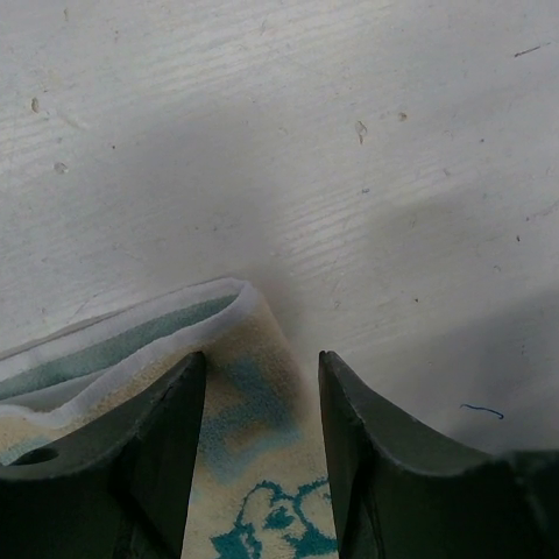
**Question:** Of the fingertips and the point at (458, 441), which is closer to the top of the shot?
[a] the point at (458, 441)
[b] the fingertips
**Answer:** [b] the fingertips

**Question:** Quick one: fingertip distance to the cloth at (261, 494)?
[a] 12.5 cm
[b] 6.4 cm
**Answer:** [b] 6.4 cm

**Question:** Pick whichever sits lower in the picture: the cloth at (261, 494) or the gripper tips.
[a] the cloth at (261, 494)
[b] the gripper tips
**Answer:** [a] the cloth at (261, 494)

